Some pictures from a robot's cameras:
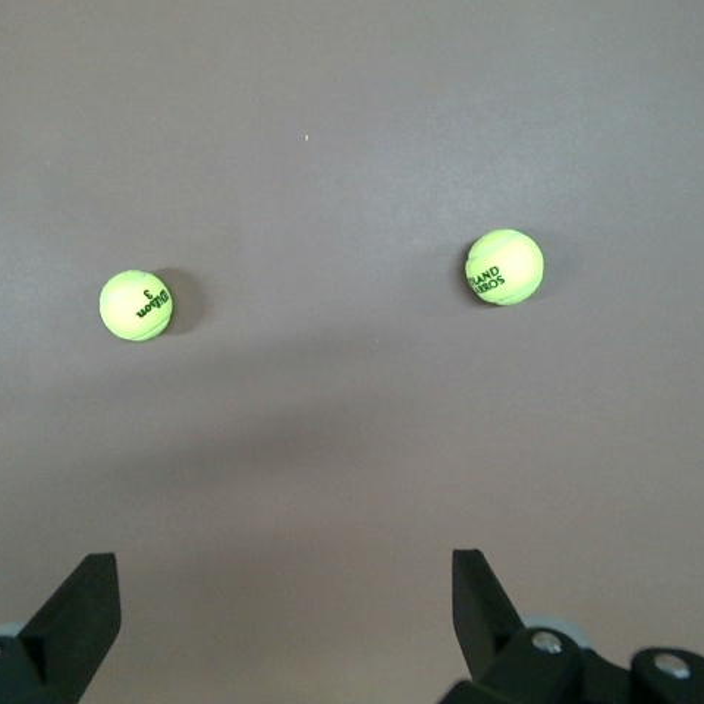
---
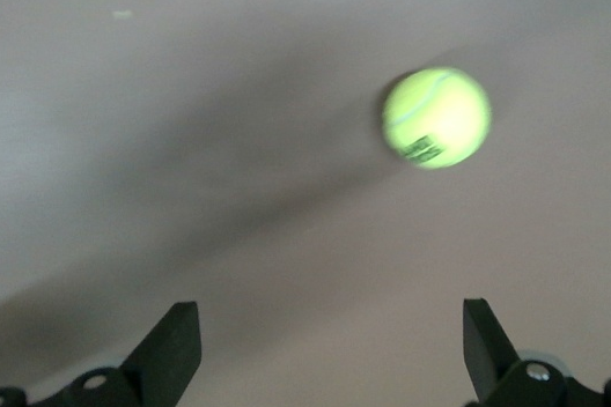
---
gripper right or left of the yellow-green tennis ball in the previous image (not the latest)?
left
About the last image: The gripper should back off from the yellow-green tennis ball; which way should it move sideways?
left
